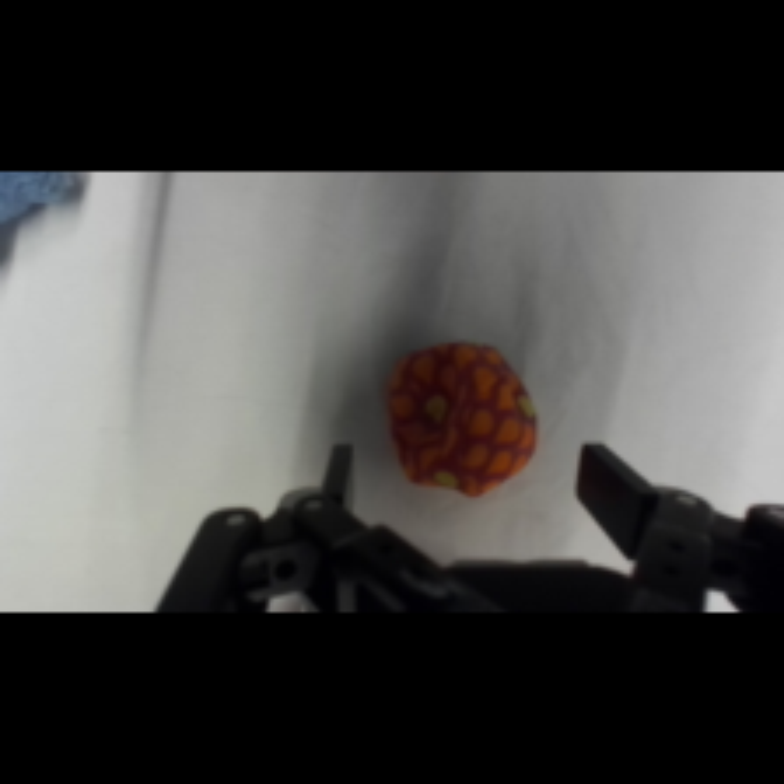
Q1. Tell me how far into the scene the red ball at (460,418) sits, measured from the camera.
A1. 6.5 inches

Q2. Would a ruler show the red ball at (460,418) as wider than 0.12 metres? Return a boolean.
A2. False

